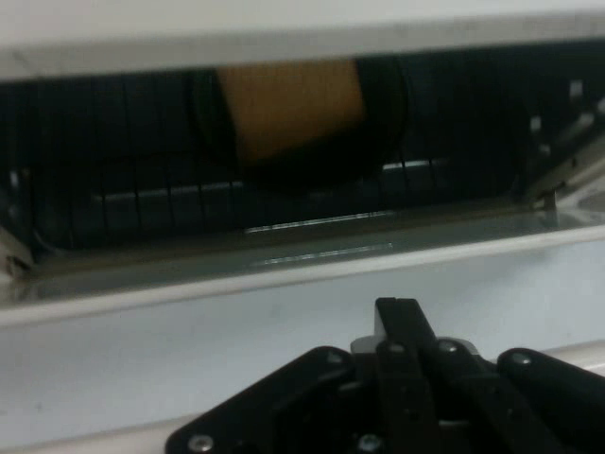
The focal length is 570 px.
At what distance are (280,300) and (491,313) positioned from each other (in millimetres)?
175

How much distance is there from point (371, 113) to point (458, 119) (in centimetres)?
7.8

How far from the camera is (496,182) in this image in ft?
1.519

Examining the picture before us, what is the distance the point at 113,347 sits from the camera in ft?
1.410

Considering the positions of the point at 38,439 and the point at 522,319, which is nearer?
the point at 38,439

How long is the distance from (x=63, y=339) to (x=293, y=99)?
246 millimetres

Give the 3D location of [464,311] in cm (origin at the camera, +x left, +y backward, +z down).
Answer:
(-13.3, -47.2, 7.0)

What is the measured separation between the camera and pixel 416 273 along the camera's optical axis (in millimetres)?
476

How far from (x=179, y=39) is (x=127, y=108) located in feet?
1.019

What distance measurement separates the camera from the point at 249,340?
17.46 inches

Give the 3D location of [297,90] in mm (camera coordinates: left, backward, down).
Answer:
(4, -422, -100)

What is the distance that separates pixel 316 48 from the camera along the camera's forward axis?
187 mm

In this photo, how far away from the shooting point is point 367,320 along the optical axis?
0.460 meters

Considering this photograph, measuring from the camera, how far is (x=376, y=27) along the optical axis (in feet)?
0.606

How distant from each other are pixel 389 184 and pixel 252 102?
12.7 cm

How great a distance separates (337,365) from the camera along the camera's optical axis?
13.1 cm

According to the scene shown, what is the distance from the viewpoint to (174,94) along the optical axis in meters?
0.470

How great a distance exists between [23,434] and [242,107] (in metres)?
0.280

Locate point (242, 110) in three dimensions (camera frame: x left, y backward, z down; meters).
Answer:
(0.045, -0.425, -0.086)

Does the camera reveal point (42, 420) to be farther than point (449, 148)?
No
